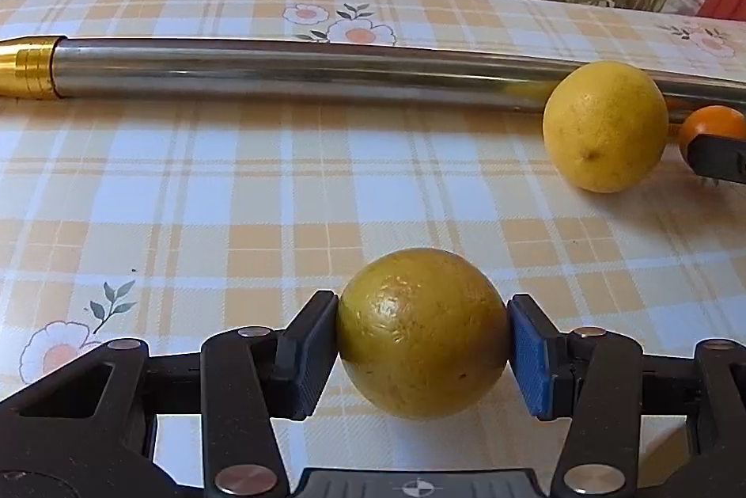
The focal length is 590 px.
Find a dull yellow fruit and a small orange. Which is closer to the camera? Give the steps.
Dull yellow fruit: at (423, 324), depth ≈ 12.7 cm
Small orange: at (717, 120), depth ≈ 24.9 cm
Comparison: 12.7 < 24.9
Closer: dull yellow fruit
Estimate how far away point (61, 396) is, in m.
0.07
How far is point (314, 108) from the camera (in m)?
0.27
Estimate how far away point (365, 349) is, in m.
0.13
